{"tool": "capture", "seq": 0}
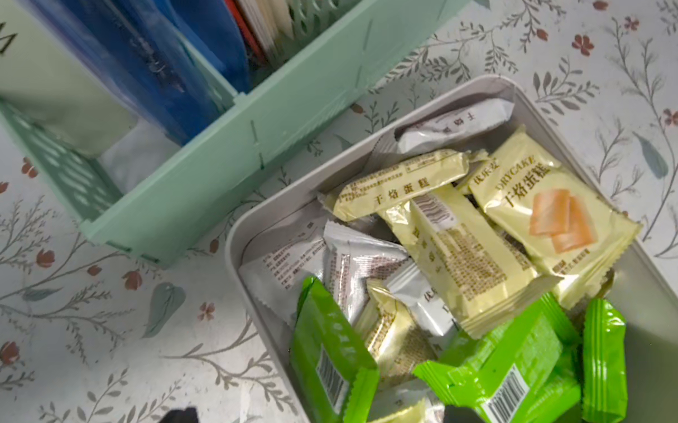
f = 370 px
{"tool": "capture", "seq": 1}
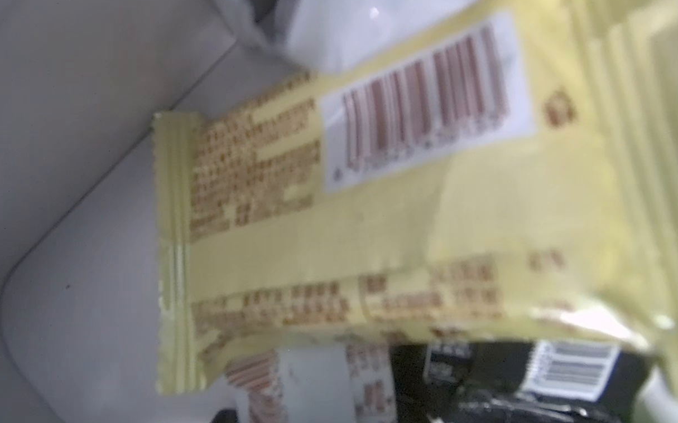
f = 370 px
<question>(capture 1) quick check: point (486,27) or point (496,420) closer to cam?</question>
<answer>Comparing point (486,27) and point (496,420), the smaller distance from the camera belongs to point (486,27).</answer>
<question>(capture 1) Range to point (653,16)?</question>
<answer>Relative to the camera, point (653,16) sits at a depth of 5.2 centimetres.</answer>
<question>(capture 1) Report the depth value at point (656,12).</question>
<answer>Point (656,12) sits 5.2 centimetres from the camera.</answer>
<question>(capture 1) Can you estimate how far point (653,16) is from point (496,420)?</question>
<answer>The 3D distance between point (496,420) and point (653,16) comes to 7.7 centimetres.</answer>
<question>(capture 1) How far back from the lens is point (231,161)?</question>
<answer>The distance between the lens and point (231,161) is 7.4 centimetres.</answer>
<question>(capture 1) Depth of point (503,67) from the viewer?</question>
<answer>Along the camera's viewing axis, point (503,67) is 5.4 centimetres out.</answer>
